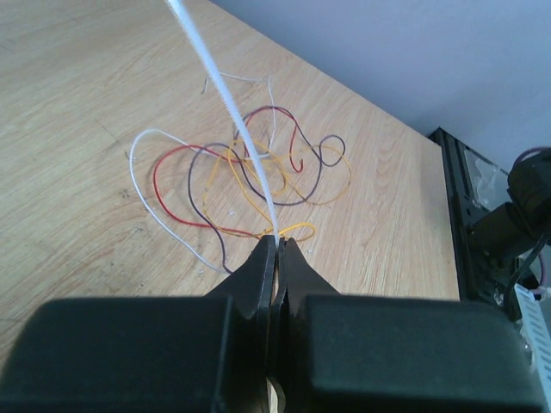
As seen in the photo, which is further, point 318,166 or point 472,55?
point 472,55

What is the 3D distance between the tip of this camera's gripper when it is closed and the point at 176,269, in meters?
0.13

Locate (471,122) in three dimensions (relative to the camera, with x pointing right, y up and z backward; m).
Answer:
(0.389, 0.169, -0.665)

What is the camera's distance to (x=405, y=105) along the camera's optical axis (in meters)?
0.68

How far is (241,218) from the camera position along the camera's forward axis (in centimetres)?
31.5

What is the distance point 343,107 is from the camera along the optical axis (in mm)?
555

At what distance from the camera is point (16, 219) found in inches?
8.94

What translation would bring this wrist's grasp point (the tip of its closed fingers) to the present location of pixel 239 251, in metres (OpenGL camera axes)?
(-0.025, -0.020, -0.142)

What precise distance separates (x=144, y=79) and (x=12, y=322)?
0.28 meters

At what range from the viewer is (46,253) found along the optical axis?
223 millimetres

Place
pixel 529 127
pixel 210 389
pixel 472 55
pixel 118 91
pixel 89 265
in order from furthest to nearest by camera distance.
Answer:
1. pixel 529 127
2. pixel 472 55
3. pixel 118 91
4. pixel 89 265
5. pixel 210 389

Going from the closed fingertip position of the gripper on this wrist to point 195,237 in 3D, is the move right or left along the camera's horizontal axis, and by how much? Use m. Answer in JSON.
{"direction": "left", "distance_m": 0.060}

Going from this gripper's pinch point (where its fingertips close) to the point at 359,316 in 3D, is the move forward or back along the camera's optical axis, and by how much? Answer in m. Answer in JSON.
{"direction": "back", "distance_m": 0.117}

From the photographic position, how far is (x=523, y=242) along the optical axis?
408 millimetres

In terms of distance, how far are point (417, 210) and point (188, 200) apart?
0.31 metres

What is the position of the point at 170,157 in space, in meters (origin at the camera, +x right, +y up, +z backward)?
(-0.102, 0.048, -0.323)

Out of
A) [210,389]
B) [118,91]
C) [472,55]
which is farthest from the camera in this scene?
[472,55]

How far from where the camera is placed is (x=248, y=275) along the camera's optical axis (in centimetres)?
9.6

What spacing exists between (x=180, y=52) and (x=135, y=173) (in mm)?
229

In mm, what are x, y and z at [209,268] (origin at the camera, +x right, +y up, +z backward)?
(-53, -48, -269)

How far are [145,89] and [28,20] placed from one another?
136 mm

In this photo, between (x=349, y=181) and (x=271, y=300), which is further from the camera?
(x=349, y=181)

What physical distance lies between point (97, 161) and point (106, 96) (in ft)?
0.30

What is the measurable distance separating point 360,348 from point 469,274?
44.3cm

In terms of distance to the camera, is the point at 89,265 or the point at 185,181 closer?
the point at 89,265

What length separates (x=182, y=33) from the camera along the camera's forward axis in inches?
18.72

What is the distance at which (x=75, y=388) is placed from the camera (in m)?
0.03
